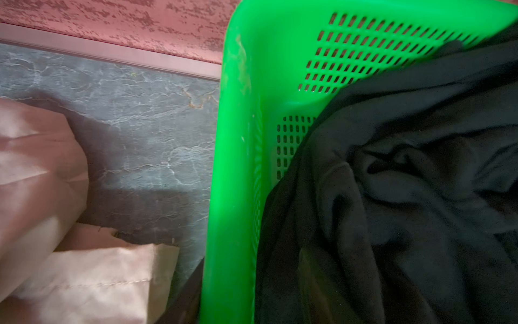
* **fingertip centering move for the green basket at column 303, row 47:** right by 37mm, up by 94mm
* **sensor-to-green basket at column 303, row 47 distance:** 133mm
